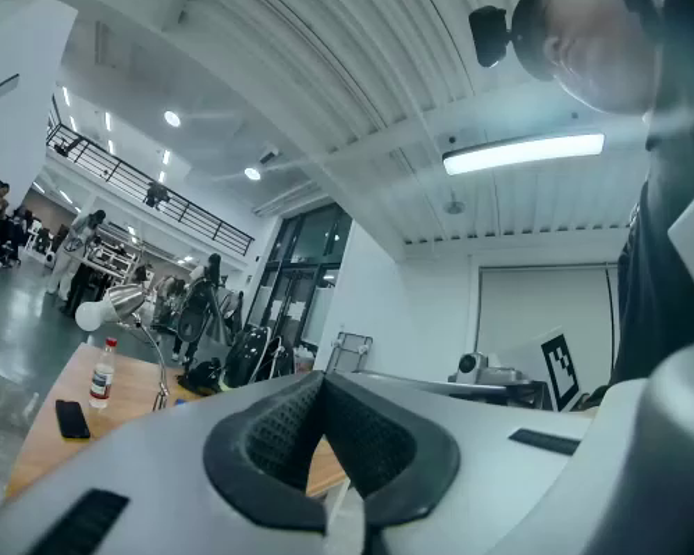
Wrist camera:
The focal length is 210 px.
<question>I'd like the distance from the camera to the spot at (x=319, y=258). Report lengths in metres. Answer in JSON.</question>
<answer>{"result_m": 4.74}</answer>
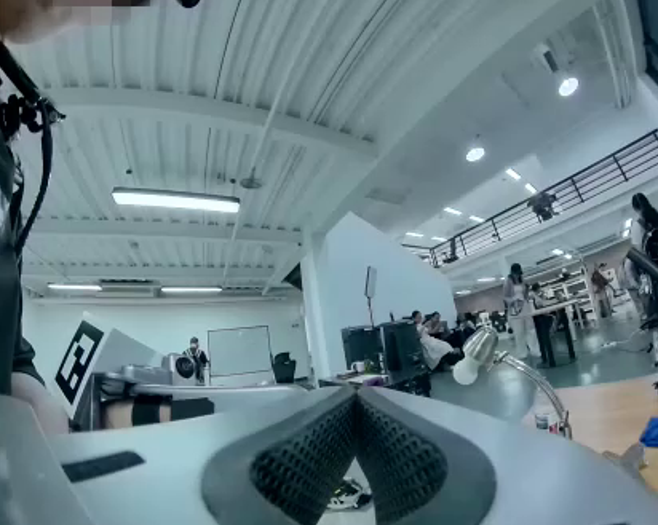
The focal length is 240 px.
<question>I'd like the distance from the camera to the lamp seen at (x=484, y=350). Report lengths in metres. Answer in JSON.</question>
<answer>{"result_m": 0.35}</answer>
